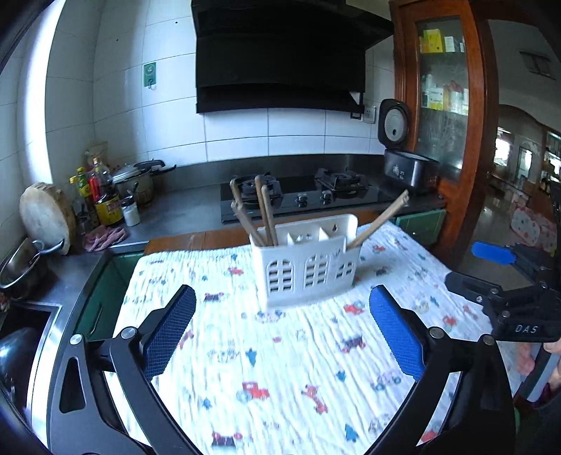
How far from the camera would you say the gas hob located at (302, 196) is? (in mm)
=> 846 mm.
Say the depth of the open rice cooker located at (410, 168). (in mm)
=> 928 mm.
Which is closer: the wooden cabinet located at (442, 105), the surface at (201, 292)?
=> The surface at (201, 292).
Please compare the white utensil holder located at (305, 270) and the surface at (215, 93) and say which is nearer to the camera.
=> The white utensil holder located at (305, 270).
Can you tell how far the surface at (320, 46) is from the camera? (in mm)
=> 804 mm.
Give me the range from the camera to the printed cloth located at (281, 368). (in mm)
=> 275 mm.
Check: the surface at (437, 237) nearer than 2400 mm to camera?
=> Yes.
